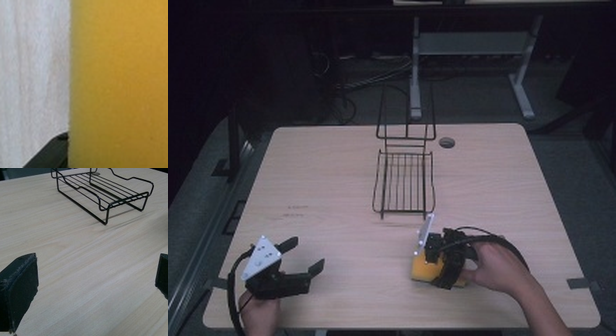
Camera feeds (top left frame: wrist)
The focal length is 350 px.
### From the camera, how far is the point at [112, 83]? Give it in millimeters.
63

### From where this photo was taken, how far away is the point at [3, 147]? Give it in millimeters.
132

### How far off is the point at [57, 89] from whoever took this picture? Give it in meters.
0.128

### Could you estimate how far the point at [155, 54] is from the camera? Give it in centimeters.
6.0

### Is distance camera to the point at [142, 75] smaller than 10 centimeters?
yes

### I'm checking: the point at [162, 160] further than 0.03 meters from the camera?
yes

